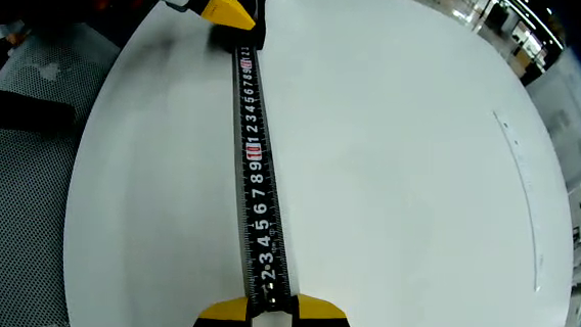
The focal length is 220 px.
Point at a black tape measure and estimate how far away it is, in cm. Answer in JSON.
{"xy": [260, 220], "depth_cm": 12.2}
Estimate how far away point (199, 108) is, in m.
0.170
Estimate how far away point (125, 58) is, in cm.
20.6
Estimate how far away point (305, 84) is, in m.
0.179
